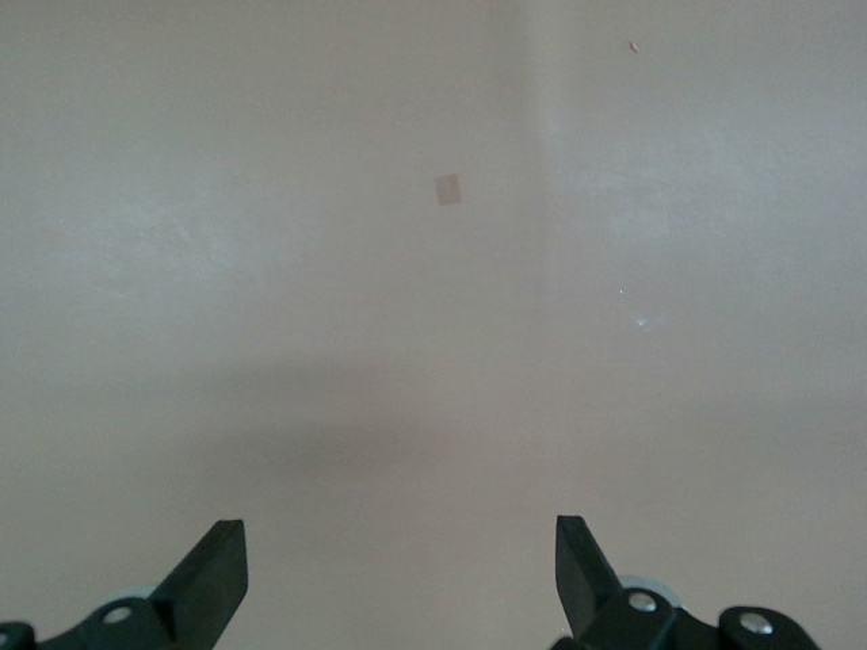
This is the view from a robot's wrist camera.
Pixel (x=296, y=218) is 0.0cm above the tabletop.
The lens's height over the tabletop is 55.8cm.
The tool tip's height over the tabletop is 40.4cm.
